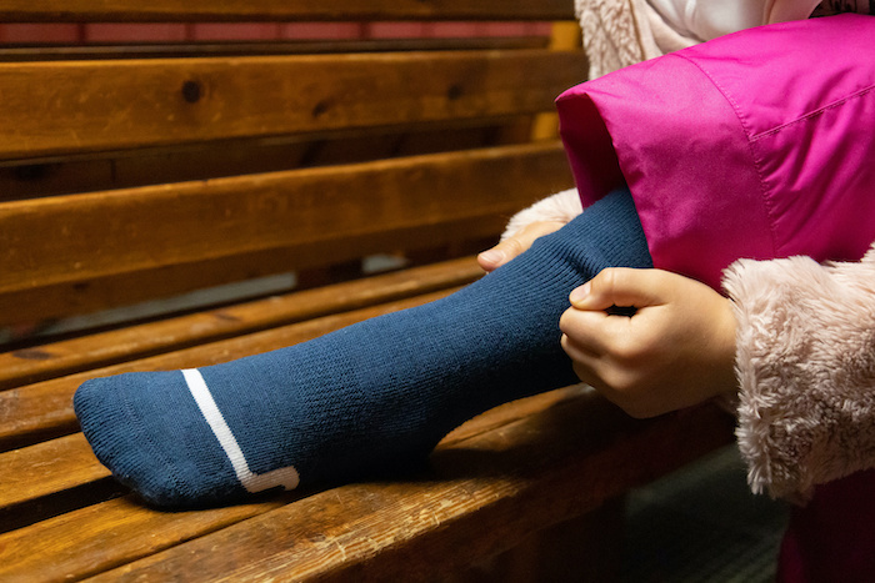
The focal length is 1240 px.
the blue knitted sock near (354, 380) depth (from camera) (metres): 0.600
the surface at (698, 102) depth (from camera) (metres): 0.580
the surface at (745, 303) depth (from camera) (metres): 0.577
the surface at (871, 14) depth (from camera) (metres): 0.632
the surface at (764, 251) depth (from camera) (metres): 0.591
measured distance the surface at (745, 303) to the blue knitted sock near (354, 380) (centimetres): 18.9
